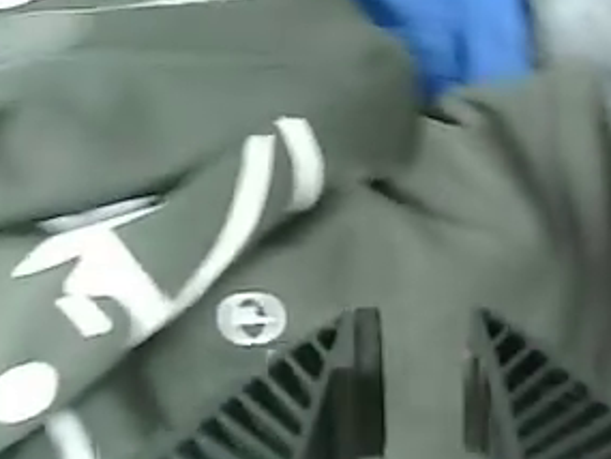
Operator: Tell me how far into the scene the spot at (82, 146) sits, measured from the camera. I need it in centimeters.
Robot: 20.4 cm
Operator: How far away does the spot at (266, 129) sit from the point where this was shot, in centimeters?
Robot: 20.8 cm
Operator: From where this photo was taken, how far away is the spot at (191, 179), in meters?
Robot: 0.203 m
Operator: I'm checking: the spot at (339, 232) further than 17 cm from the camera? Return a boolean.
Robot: true
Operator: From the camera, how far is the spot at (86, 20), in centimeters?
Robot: 22.2 cm
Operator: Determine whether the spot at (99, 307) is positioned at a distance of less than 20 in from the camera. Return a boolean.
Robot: true
